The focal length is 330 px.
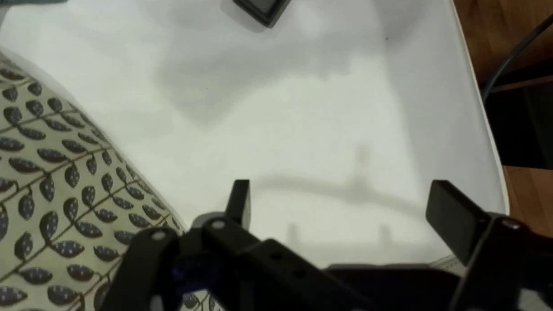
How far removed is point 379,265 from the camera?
382mm

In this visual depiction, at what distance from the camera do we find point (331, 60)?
36.0 centimetres

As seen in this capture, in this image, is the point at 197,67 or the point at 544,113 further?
the point at 544,113

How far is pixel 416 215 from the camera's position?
0.384 m

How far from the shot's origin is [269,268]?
0.086 metres

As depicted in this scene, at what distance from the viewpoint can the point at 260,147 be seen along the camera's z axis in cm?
35.9

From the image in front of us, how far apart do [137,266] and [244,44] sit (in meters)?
0.296

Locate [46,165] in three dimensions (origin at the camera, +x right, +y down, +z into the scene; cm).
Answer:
(-18.3, 0.8, 26.4)

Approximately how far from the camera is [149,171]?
0.348 meters

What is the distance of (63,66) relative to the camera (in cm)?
33.5

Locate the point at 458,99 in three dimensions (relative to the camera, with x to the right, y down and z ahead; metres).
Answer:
(0.209, -0.064, 0.381)

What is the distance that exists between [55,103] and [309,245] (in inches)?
11.47

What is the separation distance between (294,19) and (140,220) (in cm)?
25.5

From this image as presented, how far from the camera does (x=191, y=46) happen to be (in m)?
0.344

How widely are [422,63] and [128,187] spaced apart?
337mm

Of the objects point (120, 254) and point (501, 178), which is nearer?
point (120, 254)

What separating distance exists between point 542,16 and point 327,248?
0.961 meters

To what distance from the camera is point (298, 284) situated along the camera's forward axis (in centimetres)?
8.1

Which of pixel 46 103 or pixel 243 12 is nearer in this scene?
pixel 46 103

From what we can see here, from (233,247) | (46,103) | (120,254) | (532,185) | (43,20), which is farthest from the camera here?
(532,185)

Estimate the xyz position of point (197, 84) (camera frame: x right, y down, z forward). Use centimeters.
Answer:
(-8.3, -7.4, 34.8)

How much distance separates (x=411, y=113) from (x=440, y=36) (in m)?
0.091

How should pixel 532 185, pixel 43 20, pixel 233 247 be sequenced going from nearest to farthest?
pixel 233 247
pixel 43 20
pixel 532 185
